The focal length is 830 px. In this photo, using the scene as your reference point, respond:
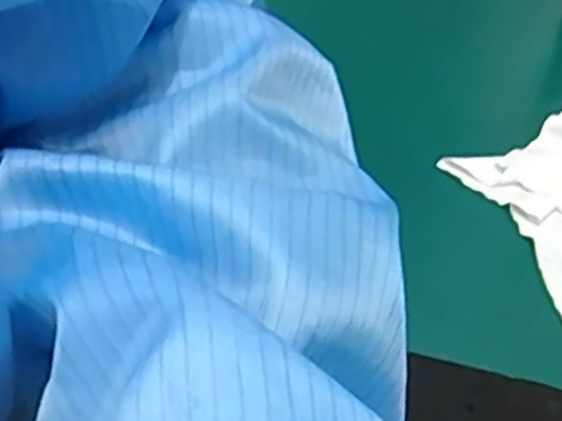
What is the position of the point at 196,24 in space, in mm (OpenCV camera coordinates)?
(-27, -61, 283)

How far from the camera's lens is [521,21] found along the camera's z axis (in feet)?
2.256

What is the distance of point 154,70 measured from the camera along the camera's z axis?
281mm

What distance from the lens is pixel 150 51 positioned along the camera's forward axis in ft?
0.921

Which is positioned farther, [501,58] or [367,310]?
[501,58]

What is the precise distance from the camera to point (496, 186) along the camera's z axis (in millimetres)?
355

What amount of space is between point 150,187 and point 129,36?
51mm

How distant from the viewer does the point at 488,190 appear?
35.6cm

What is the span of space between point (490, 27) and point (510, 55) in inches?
1.26

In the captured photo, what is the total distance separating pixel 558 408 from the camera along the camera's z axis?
272mm

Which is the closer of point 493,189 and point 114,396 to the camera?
point 114,396

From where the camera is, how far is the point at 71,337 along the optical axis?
7.80 inches

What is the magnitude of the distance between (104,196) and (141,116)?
43 mm

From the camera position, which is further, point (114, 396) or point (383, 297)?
point (383, 297)

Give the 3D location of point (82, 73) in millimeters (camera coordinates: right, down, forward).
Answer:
(-60, -42, 265)

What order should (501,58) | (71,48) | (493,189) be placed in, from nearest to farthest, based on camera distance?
(71,48), (493,189), (501,58)

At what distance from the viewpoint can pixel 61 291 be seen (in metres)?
0.201

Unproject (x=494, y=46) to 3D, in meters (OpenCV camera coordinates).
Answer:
(0.196, -0.151, 0.751)

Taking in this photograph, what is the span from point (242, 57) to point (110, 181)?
7.1 cm

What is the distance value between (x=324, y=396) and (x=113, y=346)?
5.0cm

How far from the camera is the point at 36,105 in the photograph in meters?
0.272

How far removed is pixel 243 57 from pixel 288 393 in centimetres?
13.9

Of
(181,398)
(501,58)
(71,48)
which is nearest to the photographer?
(181,398)
